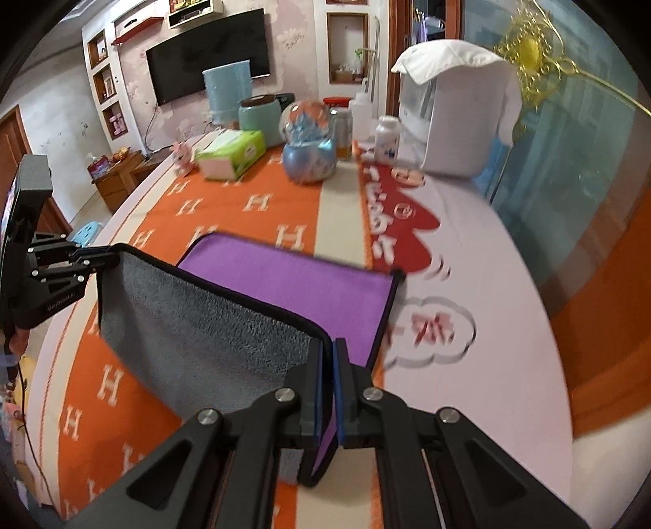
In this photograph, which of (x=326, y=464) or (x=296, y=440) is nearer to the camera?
(x=296, y=440)

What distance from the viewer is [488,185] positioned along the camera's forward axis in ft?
1.45

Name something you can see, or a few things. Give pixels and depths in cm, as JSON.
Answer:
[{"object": "snow globe", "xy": [309, 143], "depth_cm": 38.9}, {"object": "towel", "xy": [212, 326], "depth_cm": 15.6}]

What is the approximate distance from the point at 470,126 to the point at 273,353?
494 mm

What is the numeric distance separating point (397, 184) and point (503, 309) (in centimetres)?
29.4

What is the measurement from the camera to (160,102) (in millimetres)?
1452

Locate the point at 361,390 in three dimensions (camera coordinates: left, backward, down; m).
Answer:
(-0.012, -0.081, 0.039)

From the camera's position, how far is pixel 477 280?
29.4 centimetres

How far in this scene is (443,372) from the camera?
0.22 meters

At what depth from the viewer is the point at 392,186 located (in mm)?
431

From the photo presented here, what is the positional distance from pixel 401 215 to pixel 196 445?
391 mm

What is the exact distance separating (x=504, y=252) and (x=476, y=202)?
13.8cm

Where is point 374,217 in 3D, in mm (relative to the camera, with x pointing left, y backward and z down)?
(-74, -373, -95)

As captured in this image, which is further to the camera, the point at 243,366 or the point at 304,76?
the point at 304,76

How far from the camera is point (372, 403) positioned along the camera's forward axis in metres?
0.07

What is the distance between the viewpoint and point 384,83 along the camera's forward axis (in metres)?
1.30

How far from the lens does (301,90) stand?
5.177ft

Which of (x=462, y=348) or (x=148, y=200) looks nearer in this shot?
(x=462, y=348)
